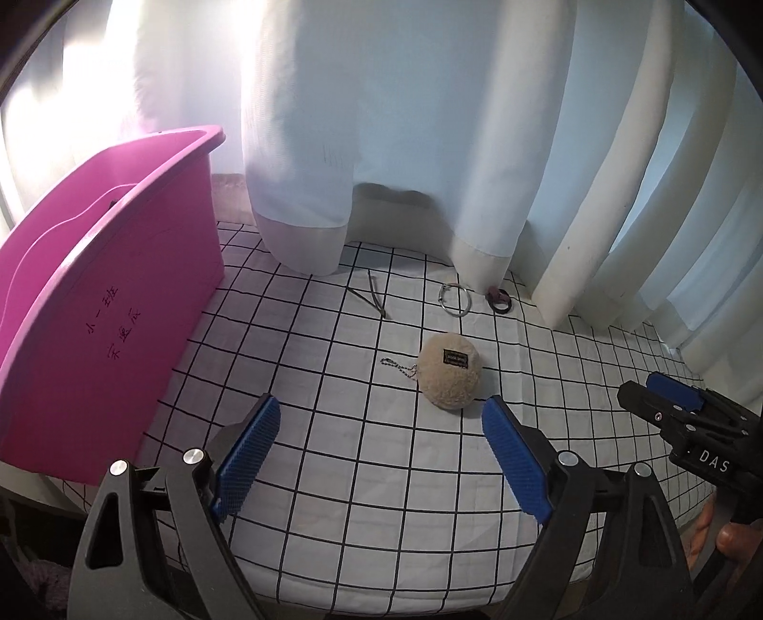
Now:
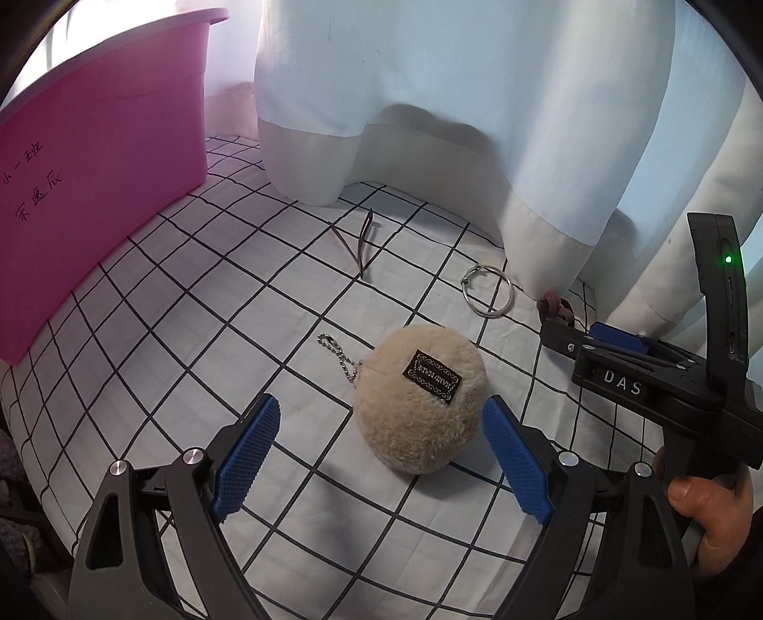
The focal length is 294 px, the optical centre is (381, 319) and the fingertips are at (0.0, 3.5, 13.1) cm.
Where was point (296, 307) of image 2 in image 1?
[359, 349]
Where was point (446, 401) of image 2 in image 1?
[465, 367]
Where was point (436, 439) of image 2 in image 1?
[468, 385]
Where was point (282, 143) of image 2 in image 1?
[291, 236]
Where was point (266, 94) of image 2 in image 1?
[269, 198]
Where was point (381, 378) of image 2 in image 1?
[434, 367]
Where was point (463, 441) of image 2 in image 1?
[478, 382]
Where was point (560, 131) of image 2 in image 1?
[482, 199]
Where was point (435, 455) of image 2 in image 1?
[469, 393]
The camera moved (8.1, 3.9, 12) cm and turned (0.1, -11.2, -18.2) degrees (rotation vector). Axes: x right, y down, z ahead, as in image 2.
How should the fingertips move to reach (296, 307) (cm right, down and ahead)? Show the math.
Same point in image 1: (359, 349)
Lens distortion: small
With the camera's turn undone = (359, 349) rotated by (-0.1, 11.2, 18.2) degrees = (407, 350)
Parallax in x = 407 - 296 = 111 px
Pixels from centre = 407 - 381 = 26 px
Depth = (focal length * move right - pixels from centre * move ahead) / parallax = (294 * 8.1 - 26 * 12) / 111 = (2381.4 - 312) / 111 = 2069.4 / 111 = 18.6 cm
Right of the camera = (x - centre x) * depth / focal length = (296 - 381) * 18.6 / 294 = -5.4 cm
Down from the camera = (y - centre y) * depth / focal length = (307 - 319) * 18.6 / 294 = -0.8 cm
From the fingertips = (right, down, depth) - fingertips = (-5.4, -0.8, 18.6) - (0.0, 3.5, 13.1) = (-5.4, -4.3, 5.5) cm
Between the fingers? no
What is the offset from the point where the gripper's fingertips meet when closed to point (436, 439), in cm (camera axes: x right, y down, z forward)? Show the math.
Same point in image 1: (468, 385)
Lens distortion: too large to triangulate
Estimated depth: about 11.6 cm
Right of the camera: about 2.3 cm
Down from the camera: about 5.1 cm
From the fingertips = (right, down, depth) - fingertips = (2.3, 5.1, 11.6) - (0.0, 3.5, 13.1) = (2.3, 1.6, -1.5) cm
Between the fingers? maybe
